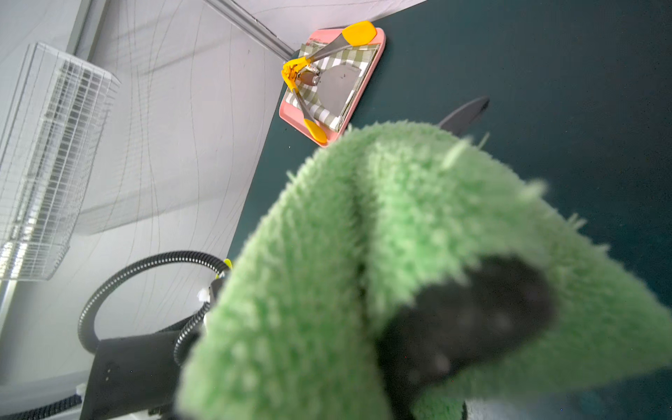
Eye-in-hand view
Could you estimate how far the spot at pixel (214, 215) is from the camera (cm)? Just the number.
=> 71.4
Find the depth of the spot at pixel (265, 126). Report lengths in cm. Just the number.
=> 73.9
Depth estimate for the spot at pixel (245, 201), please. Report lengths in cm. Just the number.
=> 69.8
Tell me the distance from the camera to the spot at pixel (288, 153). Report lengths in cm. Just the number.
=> 57.6
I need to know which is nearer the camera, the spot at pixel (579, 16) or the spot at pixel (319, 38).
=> spot at pixel (579, 16)
